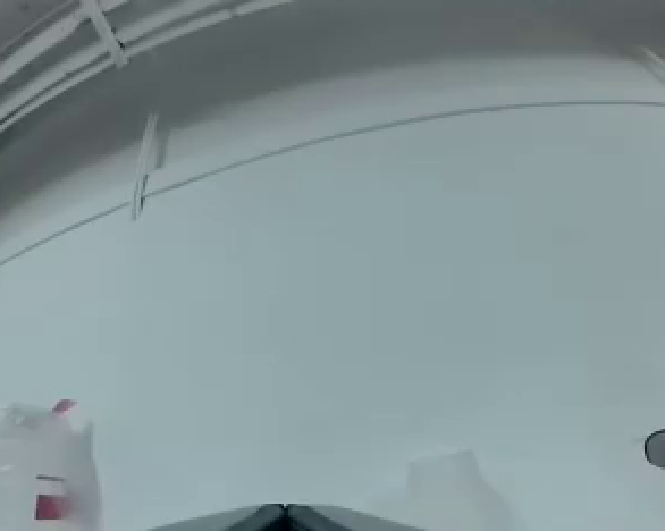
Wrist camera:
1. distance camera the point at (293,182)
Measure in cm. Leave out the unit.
110.0
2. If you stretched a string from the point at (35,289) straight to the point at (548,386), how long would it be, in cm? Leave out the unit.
170.0
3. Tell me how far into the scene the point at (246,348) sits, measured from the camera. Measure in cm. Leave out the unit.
79.0
